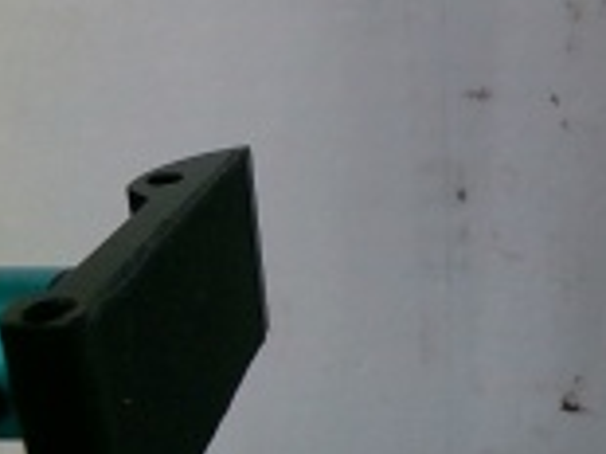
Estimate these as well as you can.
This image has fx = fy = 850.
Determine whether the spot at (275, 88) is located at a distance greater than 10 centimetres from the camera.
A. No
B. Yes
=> B
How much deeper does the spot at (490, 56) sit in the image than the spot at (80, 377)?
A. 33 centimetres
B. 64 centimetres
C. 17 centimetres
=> C
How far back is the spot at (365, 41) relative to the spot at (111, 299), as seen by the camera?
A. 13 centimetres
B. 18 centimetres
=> B
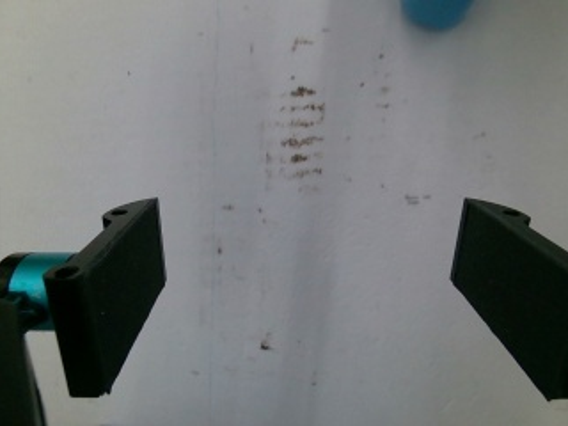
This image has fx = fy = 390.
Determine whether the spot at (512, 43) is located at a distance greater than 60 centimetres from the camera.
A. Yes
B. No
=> B
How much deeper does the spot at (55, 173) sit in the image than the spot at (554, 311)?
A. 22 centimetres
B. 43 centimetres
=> A
